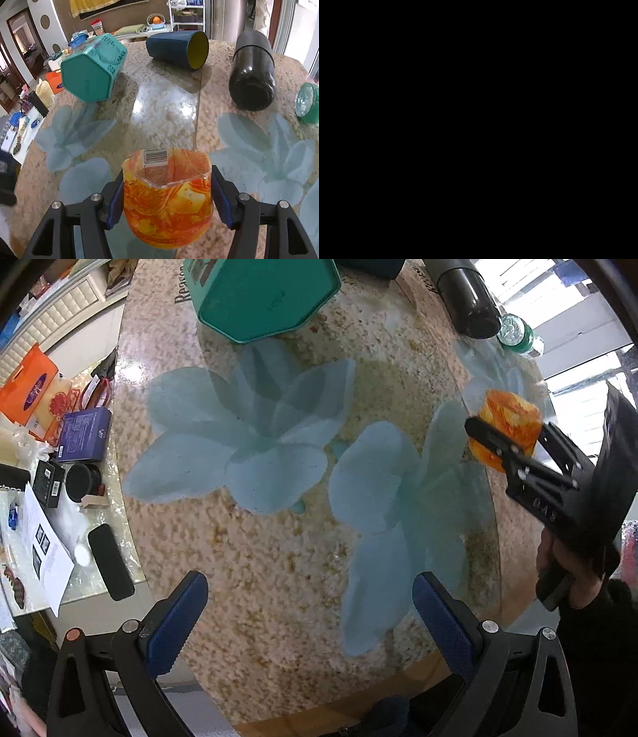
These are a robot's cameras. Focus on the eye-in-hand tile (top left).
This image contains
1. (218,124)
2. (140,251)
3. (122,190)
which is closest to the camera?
(122,190)

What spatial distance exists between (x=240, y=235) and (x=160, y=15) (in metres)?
1.830

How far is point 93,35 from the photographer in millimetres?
1598

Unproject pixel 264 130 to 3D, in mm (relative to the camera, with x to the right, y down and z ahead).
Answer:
(143, 1, 161)

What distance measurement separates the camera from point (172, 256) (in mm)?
102

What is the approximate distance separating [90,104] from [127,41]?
66.21 inches

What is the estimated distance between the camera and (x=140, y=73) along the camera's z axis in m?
0.273

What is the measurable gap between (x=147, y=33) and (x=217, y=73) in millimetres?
1492

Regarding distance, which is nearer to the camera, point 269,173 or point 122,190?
point 122,190

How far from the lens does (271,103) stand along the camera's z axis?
183mm

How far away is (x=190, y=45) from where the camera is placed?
22.5 cm

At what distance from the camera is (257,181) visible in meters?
0.128

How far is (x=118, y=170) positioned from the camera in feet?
0.544

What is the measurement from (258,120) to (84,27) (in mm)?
2462

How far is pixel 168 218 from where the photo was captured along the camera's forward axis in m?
0.070

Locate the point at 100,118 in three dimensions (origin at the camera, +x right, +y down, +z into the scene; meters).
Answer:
(-0.096, -0.018, 0.221)

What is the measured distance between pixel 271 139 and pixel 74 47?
7.802ft

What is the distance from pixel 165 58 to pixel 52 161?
276 mm

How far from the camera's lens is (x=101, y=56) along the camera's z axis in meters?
0.186

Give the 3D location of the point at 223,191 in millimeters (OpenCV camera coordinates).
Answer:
(38, 37, 75)

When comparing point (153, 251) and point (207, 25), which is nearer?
point (153, 251)

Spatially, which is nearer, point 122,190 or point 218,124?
point 122,190

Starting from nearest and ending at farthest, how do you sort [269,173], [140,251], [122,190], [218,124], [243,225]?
[243,225] < [122,190] < [140,251] < [269,173] < [218,124]
